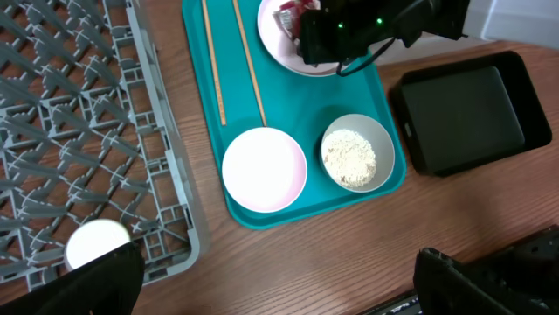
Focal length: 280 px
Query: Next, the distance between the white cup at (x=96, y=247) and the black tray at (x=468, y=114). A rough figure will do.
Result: 62 centimeters
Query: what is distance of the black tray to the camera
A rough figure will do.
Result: 53 centimeters
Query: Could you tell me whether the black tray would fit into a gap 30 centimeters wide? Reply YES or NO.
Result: YES
